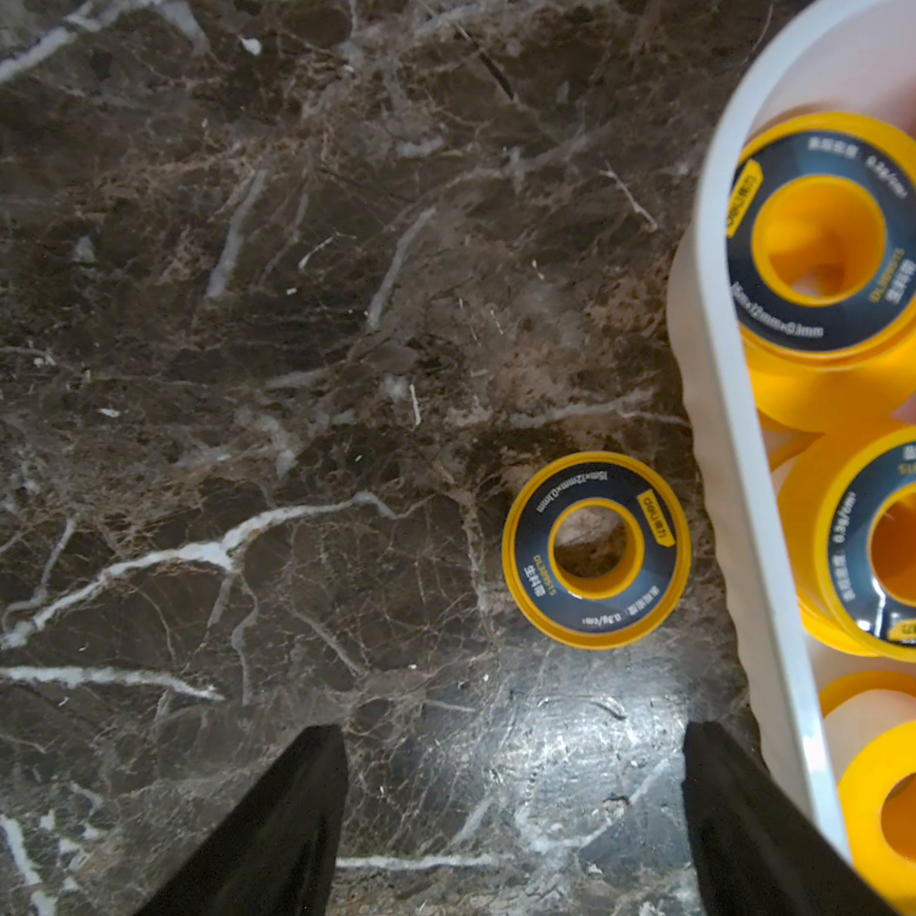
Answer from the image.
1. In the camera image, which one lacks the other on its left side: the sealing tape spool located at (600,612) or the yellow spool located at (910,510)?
the sealing tape spool
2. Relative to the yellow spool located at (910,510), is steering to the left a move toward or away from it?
away from
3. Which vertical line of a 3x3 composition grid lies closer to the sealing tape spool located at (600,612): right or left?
right
